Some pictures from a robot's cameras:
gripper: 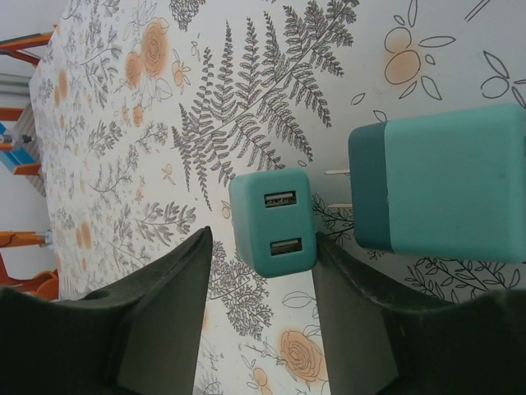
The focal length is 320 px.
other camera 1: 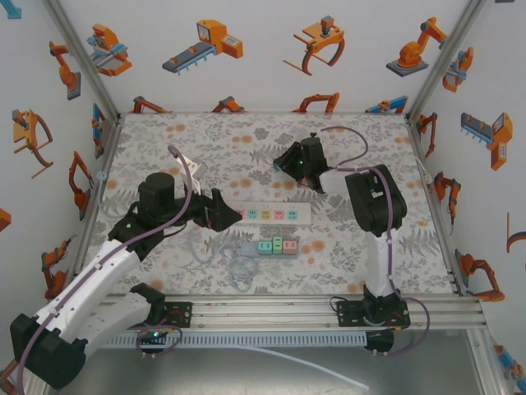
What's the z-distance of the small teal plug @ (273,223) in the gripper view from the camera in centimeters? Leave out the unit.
12.2

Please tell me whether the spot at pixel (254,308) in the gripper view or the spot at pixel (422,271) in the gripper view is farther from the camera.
spot at pixel (254,308) in the gripper view

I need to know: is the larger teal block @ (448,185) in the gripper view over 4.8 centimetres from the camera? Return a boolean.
True

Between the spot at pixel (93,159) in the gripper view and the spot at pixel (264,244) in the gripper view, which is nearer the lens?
spot at pixel (264,244) in the gripper view

